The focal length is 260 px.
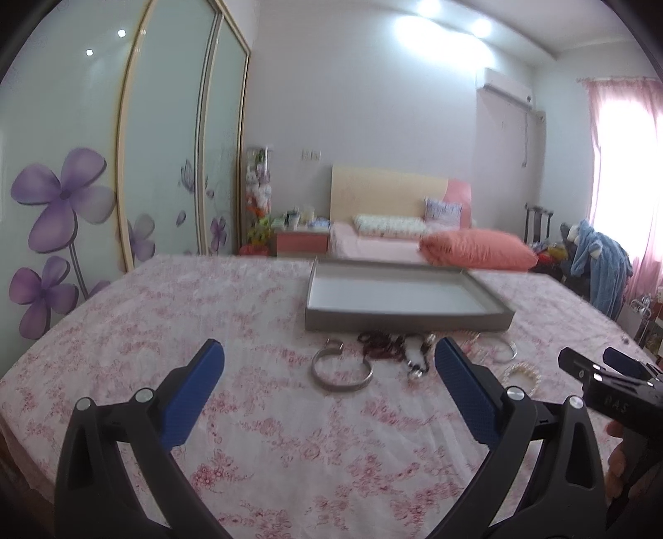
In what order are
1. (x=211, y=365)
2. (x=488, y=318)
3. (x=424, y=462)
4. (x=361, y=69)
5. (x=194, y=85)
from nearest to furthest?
(x=211, y=365), (x=424, y=462), (x=488, y=318), (x=194, y=85), (x=361, y=69)

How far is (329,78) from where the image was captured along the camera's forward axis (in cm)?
193.3

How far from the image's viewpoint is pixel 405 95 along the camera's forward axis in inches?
79.16

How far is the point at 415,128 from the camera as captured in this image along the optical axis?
214.1 cm

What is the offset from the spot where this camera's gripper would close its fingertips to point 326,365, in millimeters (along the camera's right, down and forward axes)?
(-5, 69, 136)

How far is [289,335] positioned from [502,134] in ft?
10.529

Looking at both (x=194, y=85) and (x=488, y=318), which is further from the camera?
(x=194, y=85)

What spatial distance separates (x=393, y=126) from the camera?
213.0 cm

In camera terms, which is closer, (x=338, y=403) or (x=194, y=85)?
(x=338, y=403)

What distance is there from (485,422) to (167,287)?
49.3cm

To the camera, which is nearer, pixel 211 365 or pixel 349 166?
pixel 211 365

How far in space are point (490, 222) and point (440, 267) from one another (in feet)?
8.633

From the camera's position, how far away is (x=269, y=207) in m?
2.206

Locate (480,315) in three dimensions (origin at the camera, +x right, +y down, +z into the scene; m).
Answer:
(0.214, 0.064, 0.316)

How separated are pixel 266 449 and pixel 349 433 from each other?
0.071 meters

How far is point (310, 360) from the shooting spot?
273mm

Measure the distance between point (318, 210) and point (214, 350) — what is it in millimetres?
2372

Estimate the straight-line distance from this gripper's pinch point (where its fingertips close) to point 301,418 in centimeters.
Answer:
11.9

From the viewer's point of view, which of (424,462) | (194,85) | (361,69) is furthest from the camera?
(361,69)

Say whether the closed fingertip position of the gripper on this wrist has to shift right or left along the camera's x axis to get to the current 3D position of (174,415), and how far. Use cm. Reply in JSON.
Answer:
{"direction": "left", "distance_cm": 4.8}

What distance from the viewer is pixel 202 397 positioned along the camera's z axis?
79 mm

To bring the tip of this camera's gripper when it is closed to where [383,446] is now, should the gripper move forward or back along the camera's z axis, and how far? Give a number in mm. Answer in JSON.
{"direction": "forward", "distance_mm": 40}

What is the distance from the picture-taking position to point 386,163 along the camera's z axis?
226.0 cm

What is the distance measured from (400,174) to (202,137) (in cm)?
174.7

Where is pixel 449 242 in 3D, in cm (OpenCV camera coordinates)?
(66.8, -16.0, 131.5)

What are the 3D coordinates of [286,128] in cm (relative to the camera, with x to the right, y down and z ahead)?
(-41.3, -133.1, 209.4)

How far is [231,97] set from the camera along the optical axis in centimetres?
167.1
